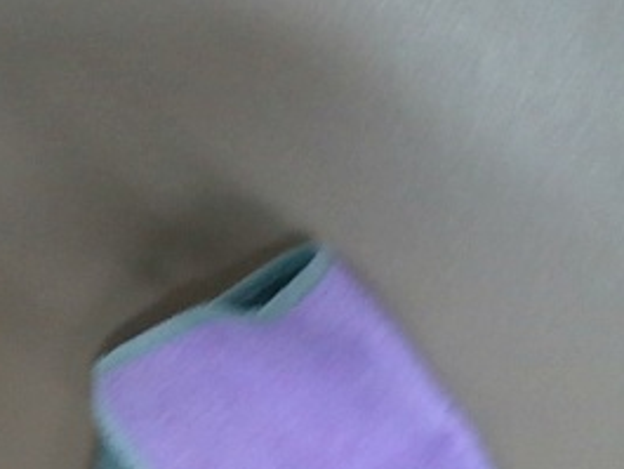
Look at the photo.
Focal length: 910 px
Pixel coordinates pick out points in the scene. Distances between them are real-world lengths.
How much is the distance from pixel (76, 345) to pixel (429, 36)? Answer: 5.5 inches.
Range to pixel (161, 60)? Answer: 10.4 inches.
Find the distance between pixel (104, 295) and pixel (229, 246). Answer: 1.7 inches.
Tell me the distance from the camera to pixel (158, 413). Answer: 11.0 inches.
